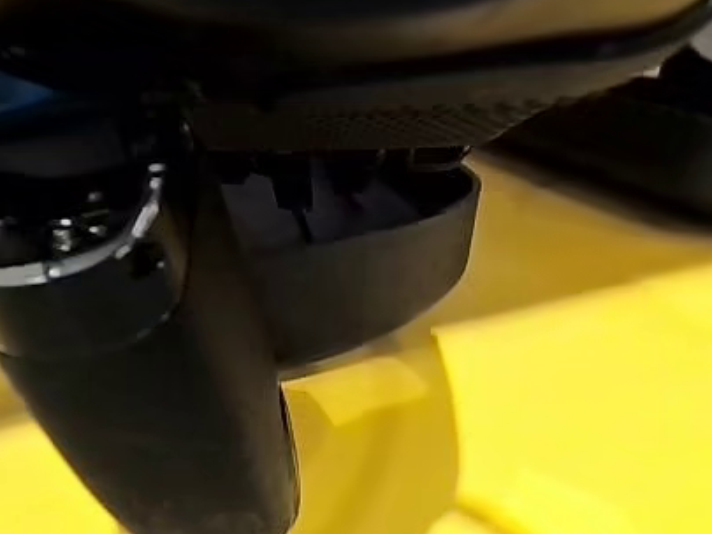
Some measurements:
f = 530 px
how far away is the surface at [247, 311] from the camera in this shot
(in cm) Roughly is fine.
6
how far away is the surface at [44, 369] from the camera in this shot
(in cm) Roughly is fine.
5
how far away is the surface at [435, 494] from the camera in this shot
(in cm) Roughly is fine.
12
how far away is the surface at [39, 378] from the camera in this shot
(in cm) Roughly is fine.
5
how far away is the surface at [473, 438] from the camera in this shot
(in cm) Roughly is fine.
14
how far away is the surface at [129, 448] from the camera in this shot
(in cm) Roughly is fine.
6
